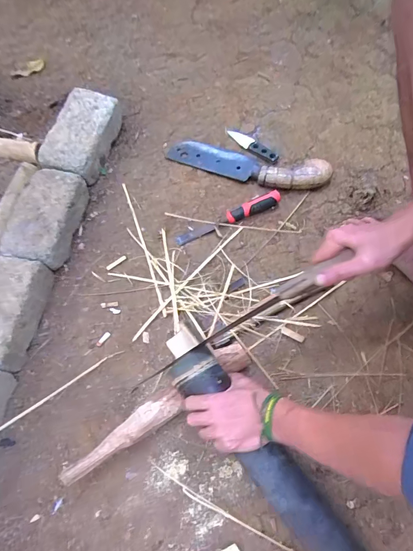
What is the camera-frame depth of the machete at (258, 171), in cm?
75.1
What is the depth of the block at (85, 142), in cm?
76.7
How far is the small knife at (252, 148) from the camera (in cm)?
78.6
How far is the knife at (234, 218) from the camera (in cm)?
71.4
